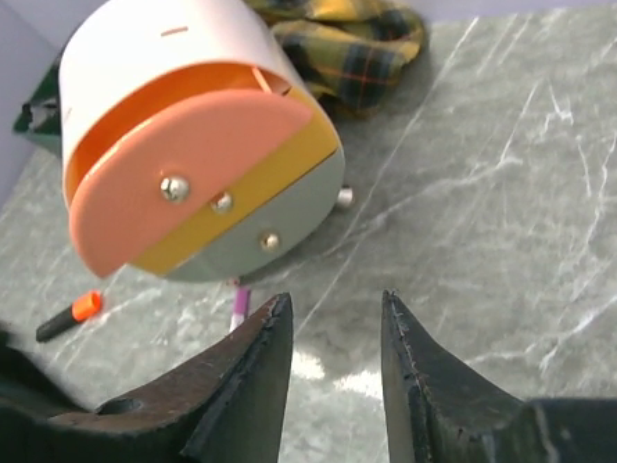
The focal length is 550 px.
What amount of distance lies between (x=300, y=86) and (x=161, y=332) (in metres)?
0.346

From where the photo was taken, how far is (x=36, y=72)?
3.489 ft

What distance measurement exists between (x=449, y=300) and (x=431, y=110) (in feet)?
0.737

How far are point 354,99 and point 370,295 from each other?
218 millimetres

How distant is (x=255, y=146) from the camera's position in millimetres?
413

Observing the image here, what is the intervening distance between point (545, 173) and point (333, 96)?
0.253m

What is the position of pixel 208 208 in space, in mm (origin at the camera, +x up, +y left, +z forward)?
(20, 86, 482)

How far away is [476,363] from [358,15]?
430 millimetres

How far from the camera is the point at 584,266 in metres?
0.432

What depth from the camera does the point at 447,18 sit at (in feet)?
2.115

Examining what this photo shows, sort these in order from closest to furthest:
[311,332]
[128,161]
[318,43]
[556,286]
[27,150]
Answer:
[128,161], [556,286], [311,332], [318,43], [27,150]

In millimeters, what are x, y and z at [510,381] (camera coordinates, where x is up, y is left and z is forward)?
(-120, -162, 422)

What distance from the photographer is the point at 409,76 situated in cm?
63.2

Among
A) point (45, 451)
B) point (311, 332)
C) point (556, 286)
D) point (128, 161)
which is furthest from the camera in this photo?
point (311, 332)

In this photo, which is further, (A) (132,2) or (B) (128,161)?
(A) (132,2)

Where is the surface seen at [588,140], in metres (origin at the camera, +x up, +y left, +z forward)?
(0.084, -0.257, 0.480)

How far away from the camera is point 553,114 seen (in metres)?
0.512

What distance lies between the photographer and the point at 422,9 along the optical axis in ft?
2.127

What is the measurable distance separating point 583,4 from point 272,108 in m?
0.382

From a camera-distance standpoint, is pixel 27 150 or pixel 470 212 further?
pixel 27 150

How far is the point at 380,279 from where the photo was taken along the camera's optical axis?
1.732 feet

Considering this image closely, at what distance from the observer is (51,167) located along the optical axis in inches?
37.73

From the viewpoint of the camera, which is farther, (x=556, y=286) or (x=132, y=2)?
(x=132, y=2)
